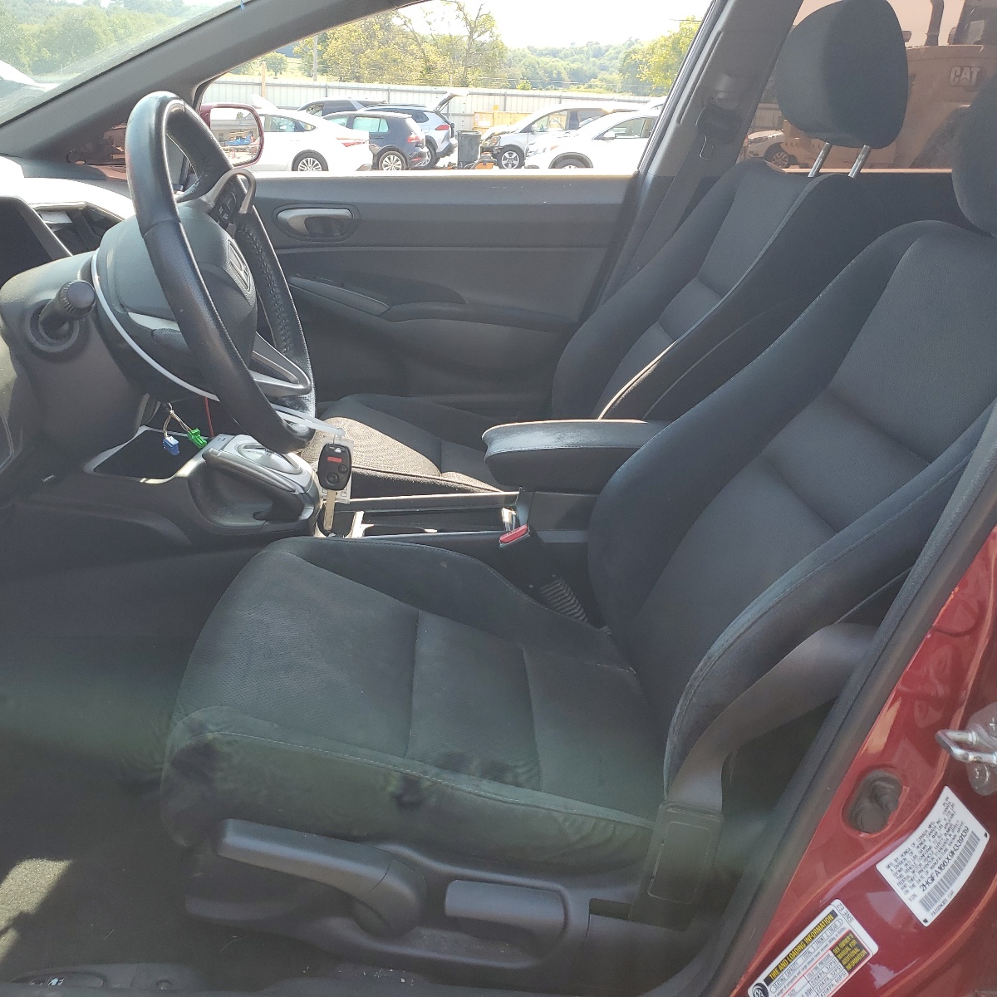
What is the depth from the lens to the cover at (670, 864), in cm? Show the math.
Edge pixels: (694, 807), (661, 925)
Physical size parallel to the image plane ≈ 10.8 cm
Apparent size = √((694 − 661)² + (925 − 807)²) = 123 px
Focal length ≈ 1000 px
Distance = focal length × physical size ÷ apparent size = 1000 × 10.8 ÷ 123 = 87.8 cm
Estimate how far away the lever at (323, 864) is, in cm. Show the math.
Edge pixels: (222, 821), (419, 921)
Physical size parallel to the image plane ≈ 19.7 cm
Apparent size = √((419 − 222)² + (921 − 821)²) = 221 px
Distance = focal length × physical size ÷ apparent size = 1000 × 19.7 ÷ 221 = 89.1 cm
